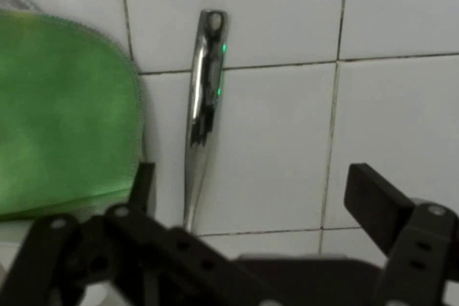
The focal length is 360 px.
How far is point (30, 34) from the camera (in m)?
0.18
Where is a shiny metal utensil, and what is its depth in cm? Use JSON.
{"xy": [206, 79], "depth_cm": 19.4}
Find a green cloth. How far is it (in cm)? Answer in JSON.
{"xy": [30, 80], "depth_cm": 18.2}
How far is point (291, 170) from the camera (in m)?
0.22
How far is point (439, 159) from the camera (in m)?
0.22
